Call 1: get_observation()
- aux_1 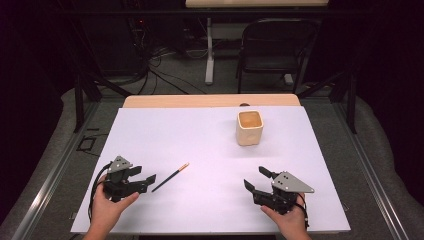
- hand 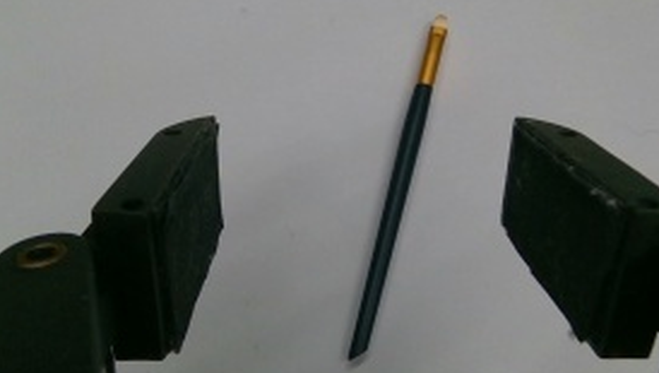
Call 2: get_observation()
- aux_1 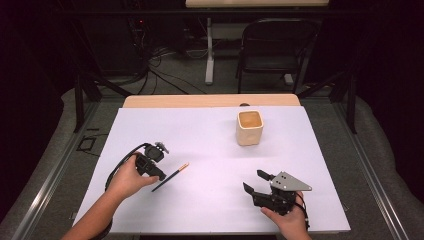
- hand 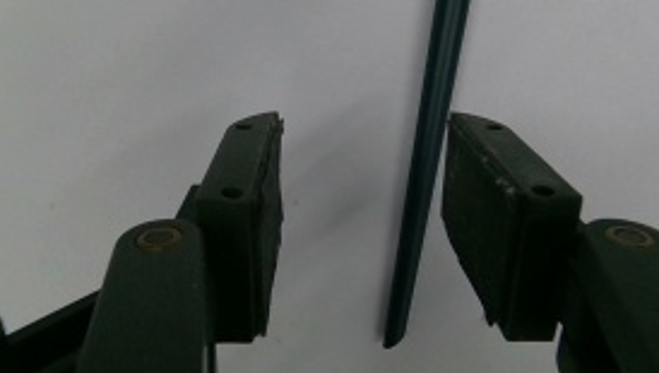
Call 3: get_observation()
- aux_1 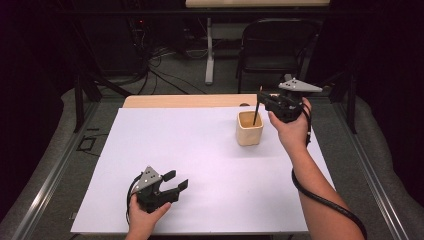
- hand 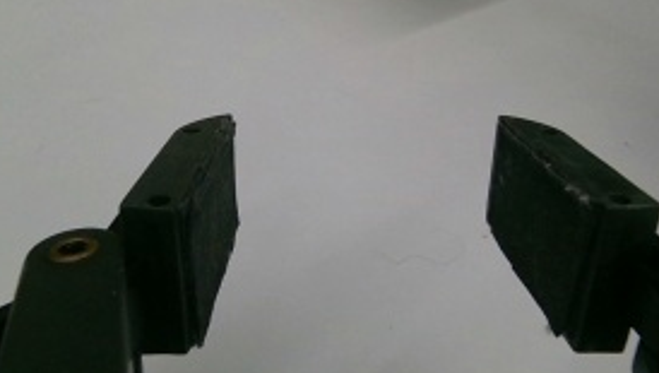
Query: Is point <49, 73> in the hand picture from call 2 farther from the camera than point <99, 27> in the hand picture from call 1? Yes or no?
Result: No.
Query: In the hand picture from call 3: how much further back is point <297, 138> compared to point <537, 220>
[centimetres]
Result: 13.3cm.
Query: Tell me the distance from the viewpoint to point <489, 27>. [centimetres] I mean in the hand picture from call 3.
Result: 32.1cm.
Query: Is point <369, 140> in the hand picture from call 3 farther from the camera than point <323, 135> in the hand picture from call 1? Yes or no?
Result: Yes.
